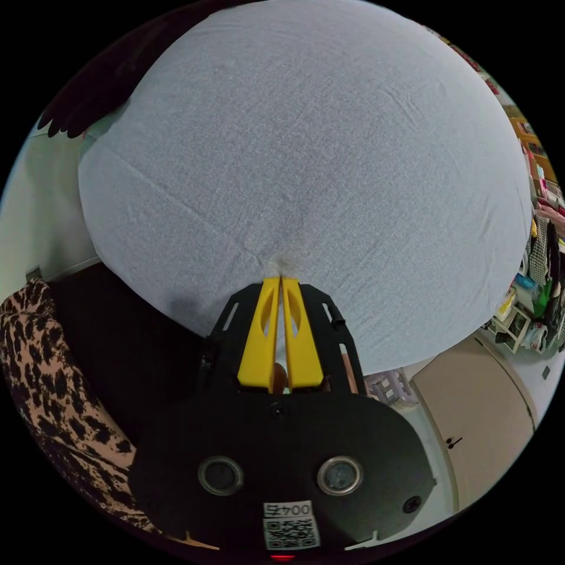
Along the camera's viewing axis, the surface at (x=296, y=139) is ten centimetres out.
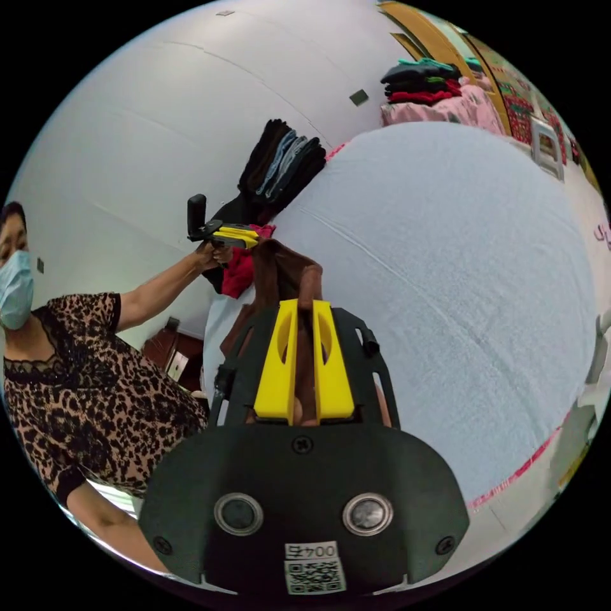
Along the camera's viewing axis, the surface at (x=257, y=189) is sixty-seven centimetres out.
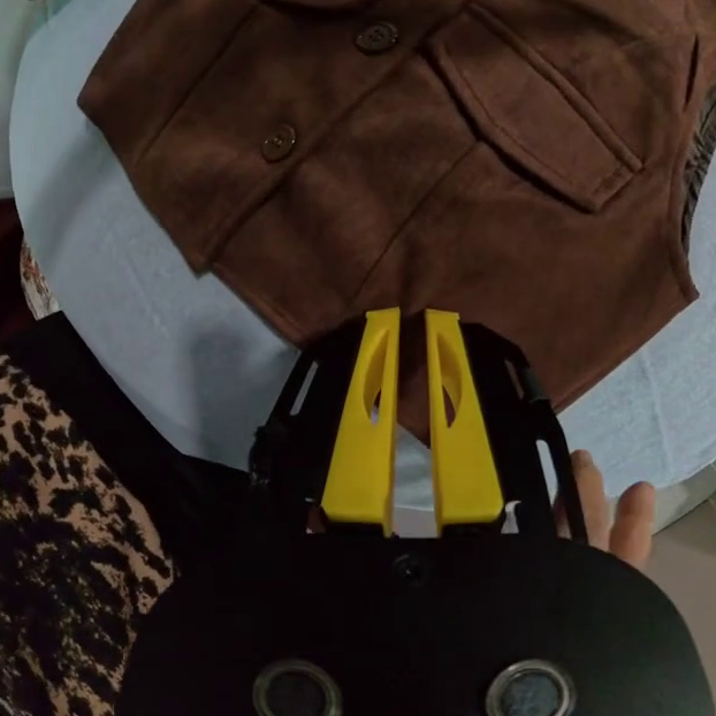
Along the camera's viewing axis, the surface at (x=434, y=138) is thirteen centimetres out.
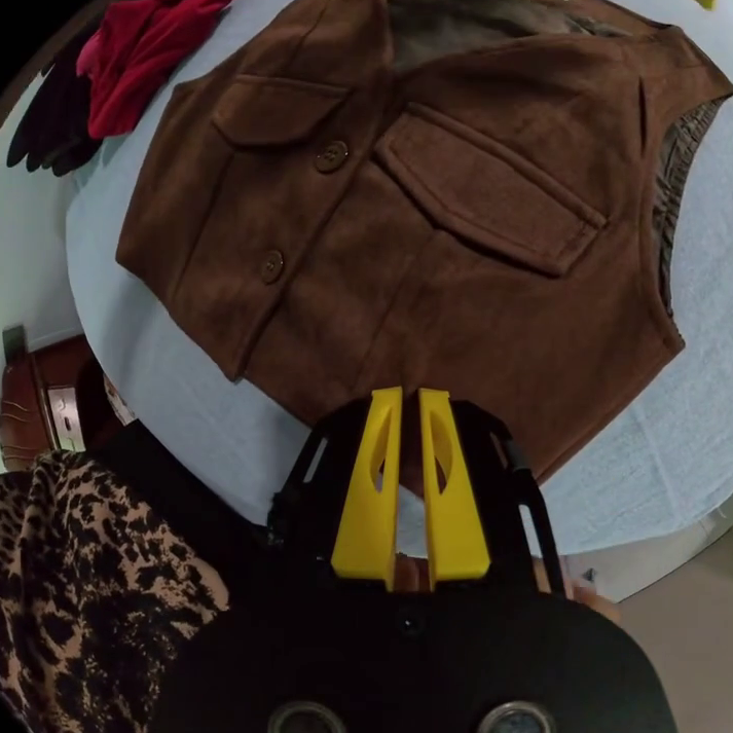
Along the camera's viewing axis, the surface at (x=582, y=402) is thirteen centimetres out.
